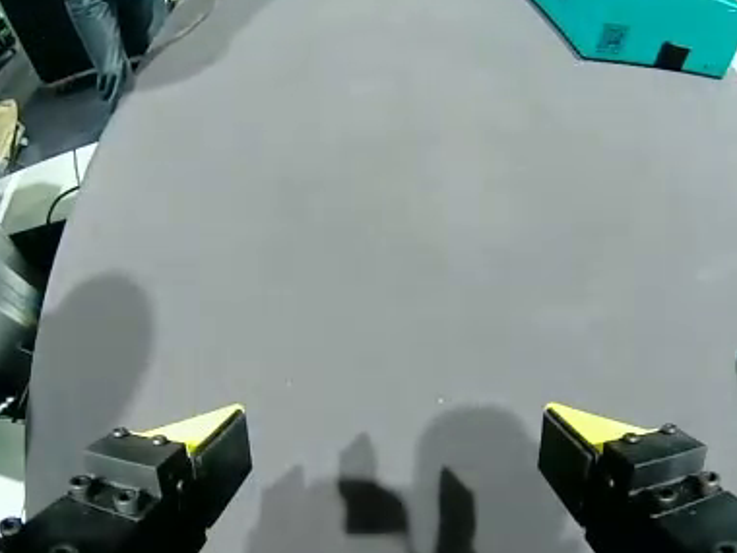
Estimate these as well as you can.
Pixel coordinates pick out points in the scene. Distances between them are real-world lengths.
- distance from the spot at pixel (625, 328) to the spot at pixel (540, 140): 197mm
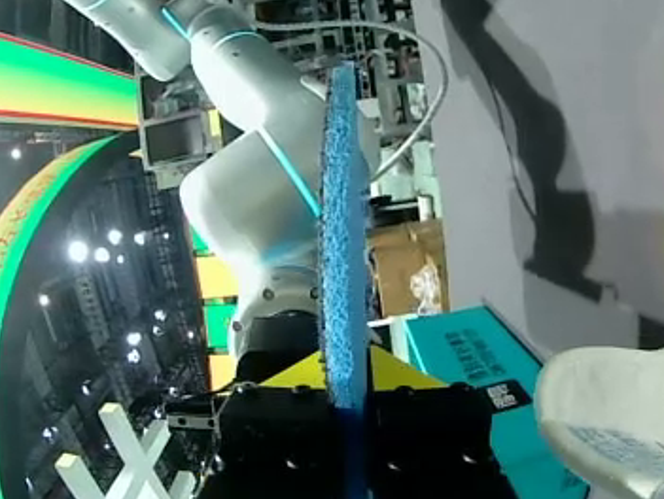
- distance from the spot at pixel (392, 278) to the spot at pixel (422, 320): 2504mm
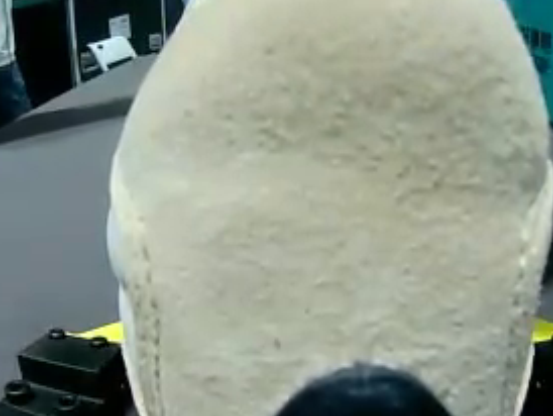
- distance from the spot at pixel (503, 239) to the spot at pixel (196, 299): 43mm
